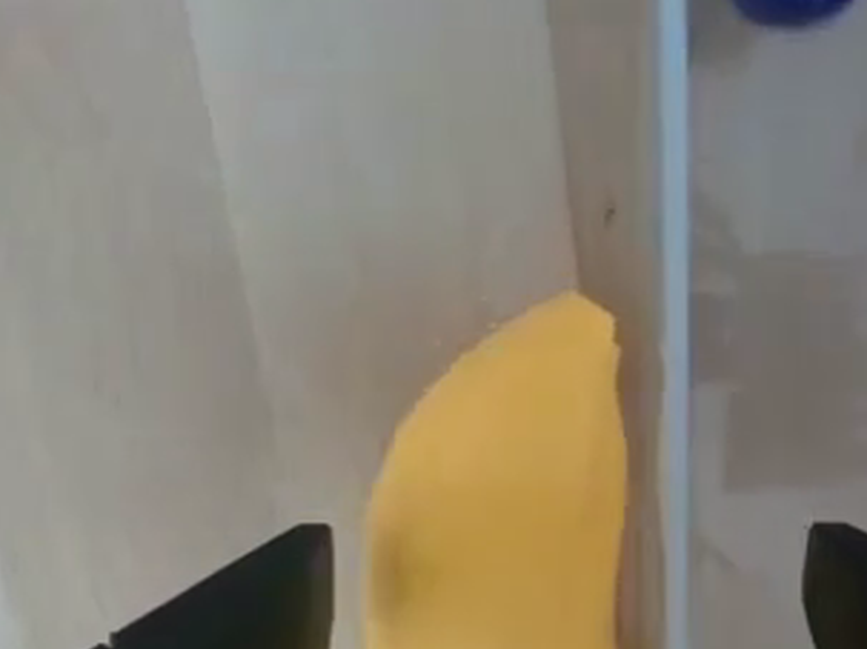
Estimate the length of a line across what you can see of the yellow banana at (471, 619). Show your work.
Physical size ~ 3.1 cm
Endpoints: (367, 631), (615, 604)
Apparent size = sqrt((615 - 367)**2 + (631 - 604)**2) = 249 px
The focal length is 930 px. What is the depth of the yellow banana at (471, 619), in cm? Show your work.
Depth = focal length * physical size / apparent size = 930 * 3.1 / 249 = 11.6 cm
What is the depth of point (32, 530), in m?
0.141
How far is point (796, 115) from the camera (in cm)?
12.0
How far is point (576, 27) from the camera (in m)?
0.119
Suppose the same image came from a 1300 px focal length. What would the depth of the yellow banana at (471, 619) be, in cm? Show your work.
Depth = focal length * physical size / apparent size = 1300 * 3.1 / 249 = 16.2 cm
